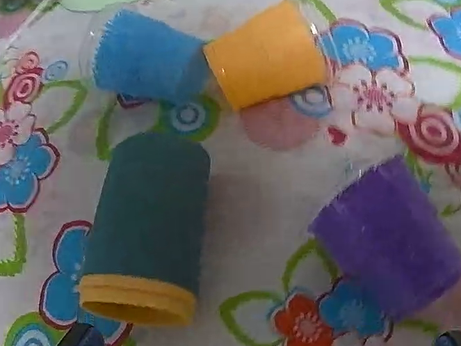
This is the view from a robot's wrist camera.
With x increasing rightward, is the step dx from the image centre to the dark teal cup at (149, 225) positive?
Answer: no
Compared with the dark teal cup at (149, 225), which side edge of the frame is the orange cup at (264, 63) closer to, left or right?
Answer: right
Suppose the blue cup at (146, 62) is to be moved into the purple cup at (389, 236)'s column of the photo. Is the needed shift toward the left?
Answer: no
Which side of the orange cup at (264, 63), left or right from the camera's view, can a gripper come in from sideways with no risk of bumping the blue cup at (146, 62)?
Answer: right
